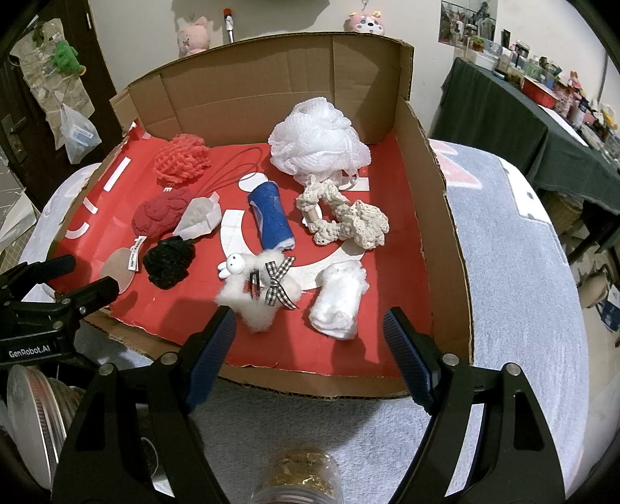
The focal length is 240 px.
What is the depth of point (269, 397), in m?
0.134
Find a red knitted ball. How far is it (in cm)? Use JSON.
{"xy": [159, 213], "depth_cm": 19.2}
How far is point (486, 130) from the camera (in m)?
0.601
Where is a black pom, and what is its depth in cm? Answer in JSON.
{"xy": [170, 260], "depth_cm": 16.7}
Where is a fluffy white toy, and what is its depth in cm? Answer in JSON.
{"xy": [258, 289], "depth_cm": 16.2}
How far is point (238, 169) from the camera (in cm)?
26.0
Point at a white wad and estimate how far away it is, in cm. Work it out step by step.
Position in the image: (339, 304)
Edges: (329, 336), (350, 259)
Size in pixels = sqrt((350 - 329)^2 + (336 - 259)^2) = 80 px
True size ≈ 5.2 cm
Depth = focal length * true size / size in pixels = 240 * 5.2 / 80 = 15.6 cm
